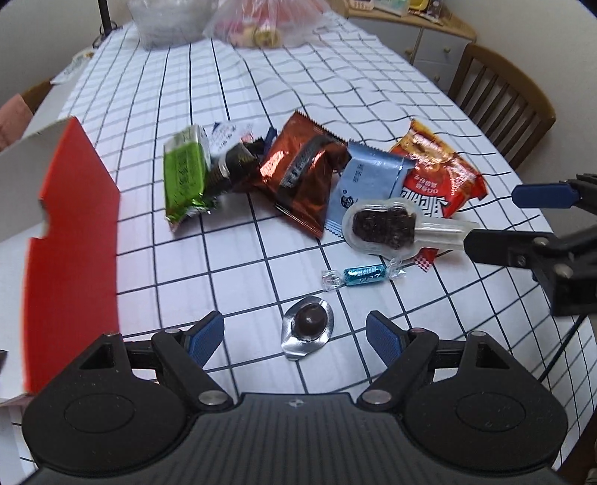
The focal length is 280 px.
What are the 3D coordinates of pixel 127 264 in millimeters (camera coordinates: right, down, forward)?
(-144, 14, 209)

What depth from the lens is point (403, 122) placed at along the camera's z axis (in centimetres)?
31.7

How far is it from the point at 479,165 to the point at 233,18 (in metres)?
0.476

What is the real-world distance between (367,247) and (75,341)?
21.9 cm

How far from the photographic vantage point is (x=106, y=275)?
18.5 centimetres

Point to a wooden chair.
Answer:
(500, 97)

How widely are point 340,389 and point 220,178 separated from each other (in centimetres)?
17.6

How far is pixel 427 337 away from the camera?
0.300 ft

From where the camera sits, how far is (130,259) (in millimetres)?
211

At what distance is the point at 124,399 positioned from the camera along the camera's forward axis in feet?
0.166

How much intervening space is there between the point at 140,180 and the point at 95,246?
0.341 ft

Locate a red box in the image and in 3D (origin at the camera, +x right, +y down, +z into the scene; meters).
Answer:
[71,239], at (-0.150, -0.006, 0.142)

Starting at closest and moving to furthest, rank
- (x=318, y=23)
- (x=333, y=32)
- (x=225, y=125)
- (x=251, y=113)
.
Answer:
1. (x=225, y=125)
2. (x=251, y=113)
3. (x=318, y=23)
4. (x=333, y=32)

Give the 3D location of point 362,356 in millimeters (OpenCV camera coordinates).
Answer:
(49, 78, 187)

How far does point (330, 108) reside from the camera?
12.66 inches

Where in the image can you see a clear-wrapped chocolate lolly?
(388, 226)

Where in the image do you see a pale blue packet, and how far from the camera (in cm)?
[364,181], 21.5 cm

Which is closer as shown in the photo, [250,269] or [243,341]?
[243,341]

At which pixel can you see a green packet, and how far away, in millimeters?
(185, 174), 225 millimeters

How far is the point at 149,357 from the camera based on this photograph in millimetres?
81

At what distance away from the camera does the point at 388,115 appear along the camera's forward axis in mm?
323

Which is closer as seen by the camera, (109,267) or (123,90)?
(109,267)

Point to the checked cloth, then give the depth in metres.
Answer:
[261, 93], 0.330 metres
